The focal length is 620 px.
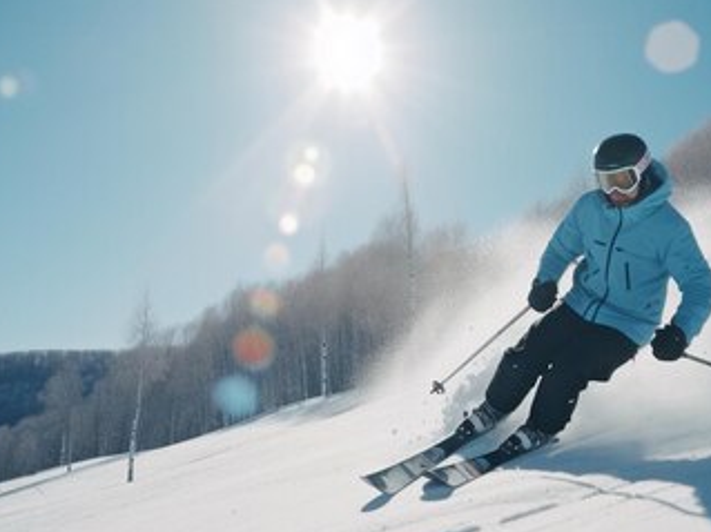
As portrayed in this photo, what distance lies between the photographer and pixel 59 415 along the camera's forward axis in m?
71.7

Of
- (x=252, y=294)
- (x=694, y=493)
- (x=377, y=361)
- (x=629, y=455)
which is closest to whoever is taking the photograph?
(x=694, y=493)

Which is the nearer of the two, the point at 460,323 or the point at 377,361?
the point at 460,323

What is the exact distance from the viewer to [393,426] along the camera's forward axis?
237 inches

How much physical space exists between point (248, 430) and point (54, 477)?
9540mm

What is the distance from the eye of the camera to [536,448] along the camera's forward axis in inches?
155

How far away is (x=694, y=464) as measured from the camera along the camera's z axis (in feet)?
9.65

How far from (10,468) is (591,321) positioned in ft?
258

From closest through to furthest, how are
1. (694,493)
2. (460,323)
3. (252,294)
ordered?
(694,493)
(460,323)
(252,294)

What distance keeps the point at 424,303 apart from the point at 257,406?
78.1 ft

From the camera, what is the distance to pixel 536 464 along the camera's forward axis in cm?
354

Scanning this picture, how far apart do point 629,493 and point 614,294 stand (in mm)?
1841

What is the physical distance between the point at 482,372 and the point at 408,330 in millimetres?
29117

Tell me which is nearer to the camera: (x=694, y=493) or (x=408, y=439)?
(x=694, y=493)

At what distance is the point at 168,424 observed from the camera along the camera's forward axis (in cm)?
6467

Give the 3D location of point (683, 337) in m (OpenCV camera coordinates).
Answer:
(1.96, 0.43, 3.59)

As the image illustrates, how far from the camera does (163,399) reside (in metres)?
67.5

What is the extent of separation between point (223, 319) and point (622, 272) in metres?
66.7

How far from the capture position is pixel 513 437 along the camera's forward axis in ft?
12.8

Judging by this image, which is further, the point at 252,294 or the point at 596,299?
the point at 252,294

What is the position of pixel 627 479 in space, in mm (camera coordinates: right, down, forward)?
(1301, 1024, 2845)

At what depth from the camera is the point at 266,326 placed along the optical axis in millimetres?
61663

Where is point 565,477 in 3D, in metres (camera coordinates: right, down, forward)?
(1.06, 1.07, 3.03)
